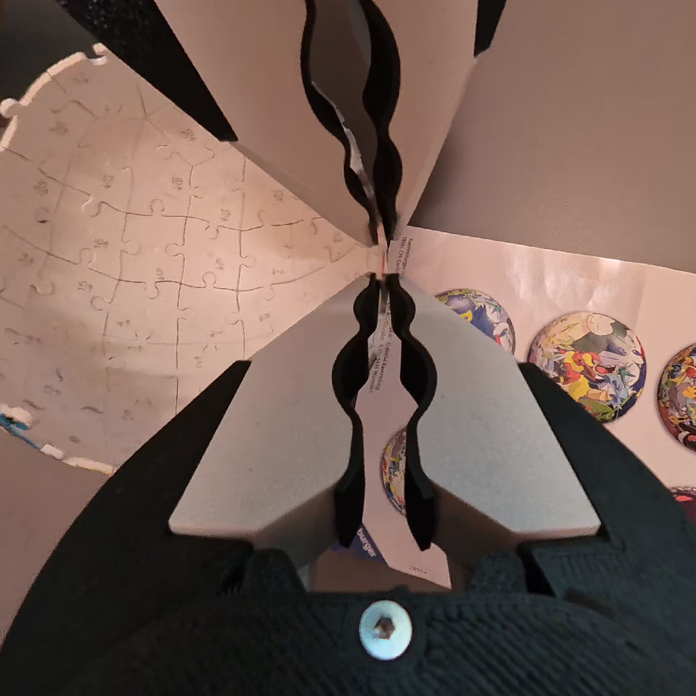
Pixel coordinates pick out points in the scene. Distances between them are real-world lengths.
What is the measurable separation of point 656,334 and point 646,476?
0.416ft

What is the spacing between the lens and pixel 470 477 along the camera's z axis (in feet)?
0.232

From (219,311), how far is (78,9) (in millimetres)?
137

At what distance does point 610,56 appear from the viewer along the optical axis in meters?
0.169

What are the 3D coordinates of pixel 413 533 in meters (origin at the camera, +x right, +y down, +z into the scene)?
(0.012, 0.032, 0.081)

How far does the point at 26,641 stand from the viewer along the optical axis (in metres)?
0.058

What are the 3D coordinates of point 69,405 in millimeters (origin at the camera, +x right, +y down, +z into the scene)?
(-87, 17, 151)

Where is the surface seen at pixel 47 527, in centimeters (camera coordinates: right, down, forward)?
(-15.6, 9.2, 25.7)

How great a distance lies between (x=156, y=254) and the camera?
194 millimetres

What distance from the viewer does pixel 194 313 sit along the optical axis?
0.662ft

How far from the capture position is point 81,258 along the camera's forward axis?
17.5 cm

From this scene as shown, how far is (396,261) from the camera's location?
0.198 m

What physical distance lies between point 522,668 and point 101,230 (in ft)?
0.623

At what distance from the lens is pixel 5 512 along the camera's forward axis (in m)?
0.265

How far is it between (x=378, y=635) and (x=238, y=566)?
20mm

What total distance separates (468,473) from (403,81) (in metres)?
0.084

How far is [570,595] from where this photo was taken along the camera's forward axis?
56mm
